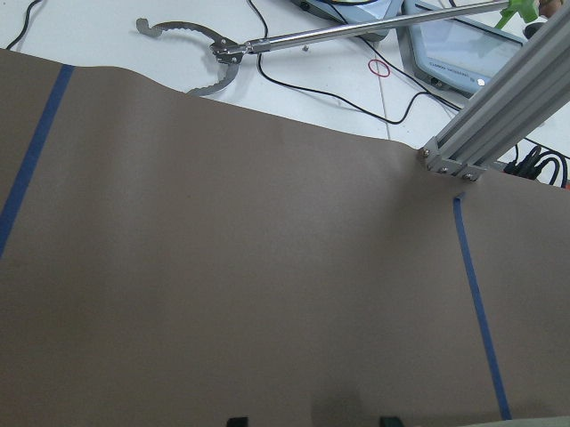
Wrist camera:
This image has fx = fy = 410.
what's the real distance point (x=173, y=182) to point (x=66, y=361)
A rough figure will do.
Answer:
Approx. 15 cm
Is point (x=66, y=361) nearer the camera than point (x=93, y=119), or is it the reverse?
Answer:
Point (x=66, y=361)
Please report the distance between the lens and point (x=545, y=104). A rough figure will do.
Answer:
Approx. 37 cm
Calculate the distance from point (x=476, y=175) to point (x=5, y=137). A rough figure will do.
Answer:
Approx. 45 cm
From the camera's viewpoint, is point (x=415, y=76) closer in than point (x=173, y=182)? (yes/no)
Answer:
No
Work out how far point (x=476, y=175) is from the camera's viewpoint. A rough figure will do.
Answer:
Approx. 46 cm
How far apart are point (x=415, y=76) and point (x=545, y=104) in real space, point to point? A rough figure will do.
Answer:
Approx. 39 cm
